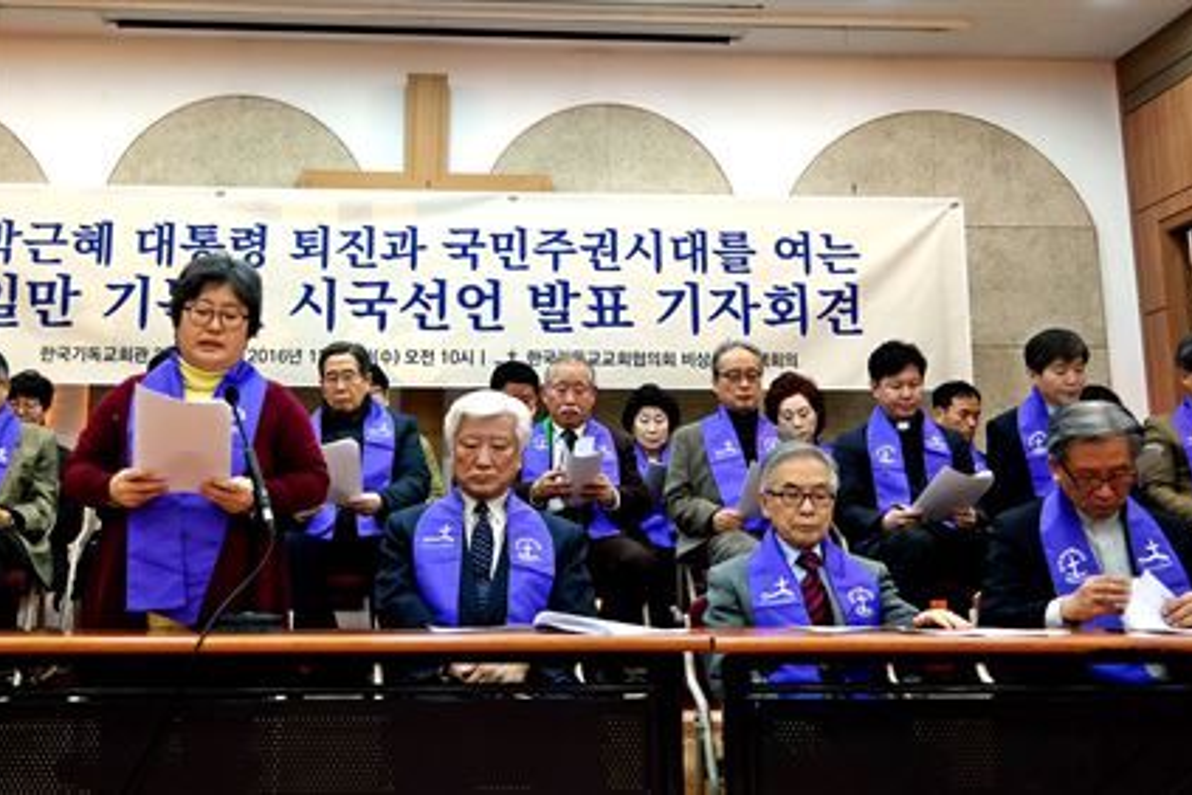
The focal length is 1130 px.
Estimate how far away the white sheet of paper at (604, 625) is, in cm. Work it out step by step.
Edges: (537, 614), (674, 633)
Actual span ≈ 21.3 cm
Span in the image = sqrt((674 - 537)^2 + (633 - 614)^2) = 138 px
Depth = focal length * actual span / span in the image = 1130 * 21.3 / 138 = 174.4 cm
